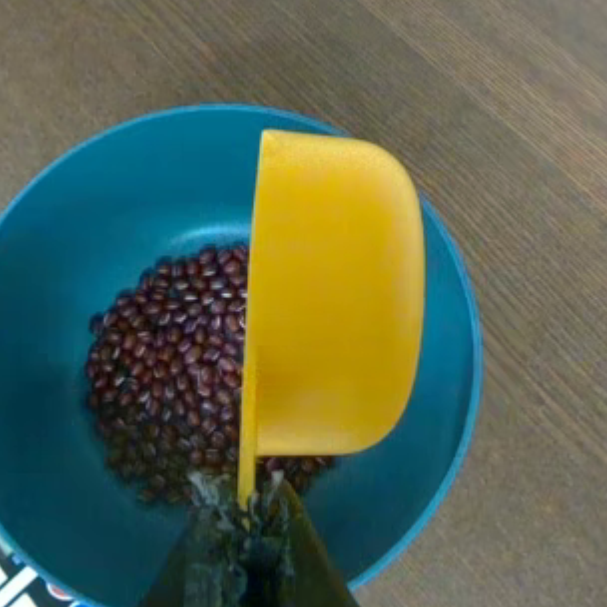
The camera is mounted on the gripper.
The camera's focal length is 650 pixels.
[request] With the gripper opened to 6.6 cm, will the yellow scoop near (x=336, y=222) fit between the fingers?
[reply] Yes.
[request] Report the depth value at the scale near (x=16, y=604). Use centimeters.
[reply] About 26.0 cm from the camera.
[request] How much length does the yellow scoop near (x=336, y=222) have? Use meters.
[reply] I'd put the yellow scoop near (x=336, y=222) at 0.055 m.
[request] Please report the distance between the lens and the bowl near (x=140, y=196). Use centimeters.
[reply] Roughly 25.8 cm from the viewpoint.
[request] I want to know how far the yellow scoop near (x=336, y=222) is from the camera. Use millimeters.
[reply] Estimated at 107 mm.
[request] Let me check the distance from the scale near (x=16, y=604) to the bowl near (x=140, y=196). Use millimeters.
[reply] Around 172 mm.
